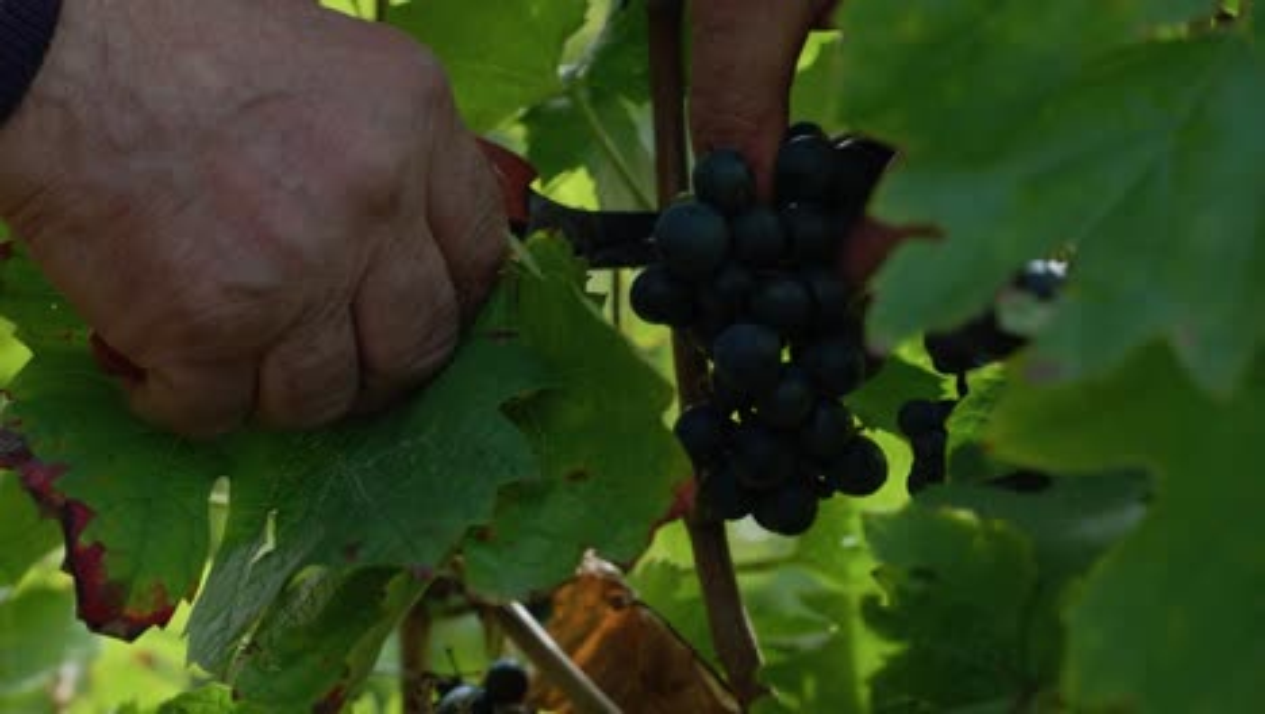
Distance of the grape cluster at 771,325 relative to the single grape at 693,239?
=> ~2.4 centimeters
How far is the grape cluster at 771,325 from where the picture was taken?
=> ~62.0 centimeters
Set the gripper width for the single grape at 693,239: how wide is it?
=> ~1.6 centimeters
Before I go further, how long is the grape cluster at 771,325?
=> ~8.1 centimeters
